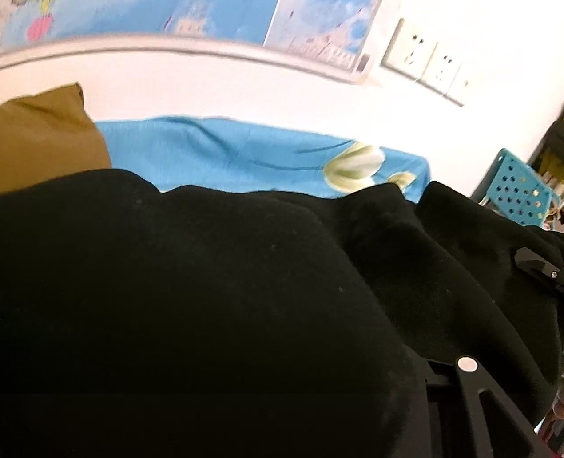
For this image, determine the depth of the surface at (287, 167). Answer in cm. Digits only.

38.9

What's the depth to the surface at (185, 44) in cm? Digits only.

24.3

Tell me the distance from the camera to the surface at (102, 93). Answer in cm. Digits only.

24.5

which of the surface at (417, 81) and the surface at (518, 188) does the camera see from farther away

surface at (518, 188)

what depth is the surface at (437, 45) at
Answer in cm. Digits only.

30.6

